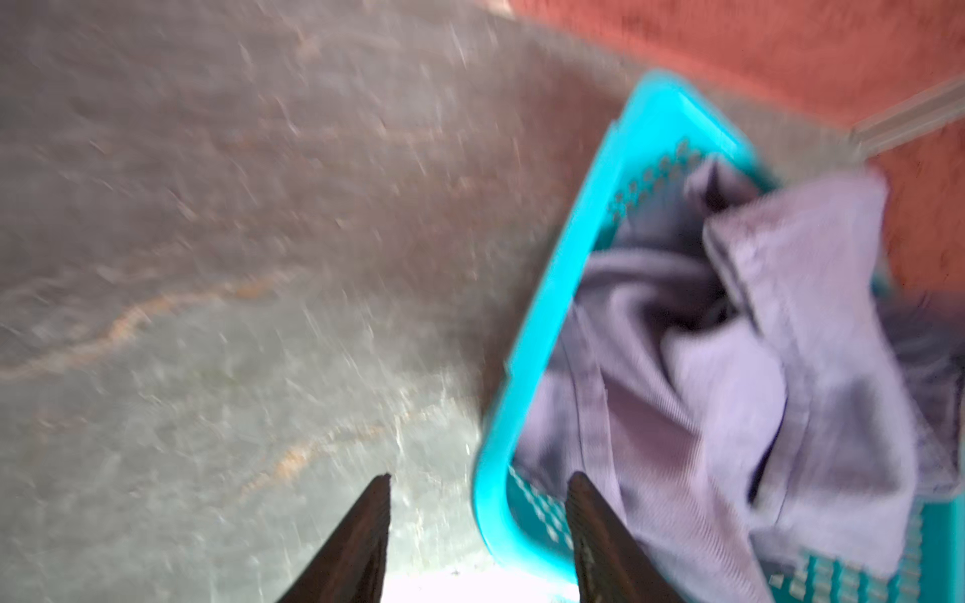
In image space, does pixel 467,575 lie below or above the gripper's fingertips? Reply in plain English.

Pixel 467,575 appears below the gripper's fingertips in the photo.

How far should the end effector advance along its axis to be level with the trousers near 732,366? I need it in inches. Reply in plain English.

Depth-wise, along the approach, the trousers near 732,366 lie in front of the fingers by 3.9 inches.

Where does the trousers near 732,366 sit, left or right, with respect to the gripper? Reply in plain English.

Relative to my fingers, the trousers near 732,366 are on my right.

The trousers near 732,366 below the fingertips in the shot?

No.

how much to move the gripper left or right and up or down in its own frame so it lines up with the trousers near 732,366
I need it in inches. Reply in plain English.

Aligning the claw with the trousers near 732,366 in the gripper frame takes 5.9 inches right and 1.4 inches down.

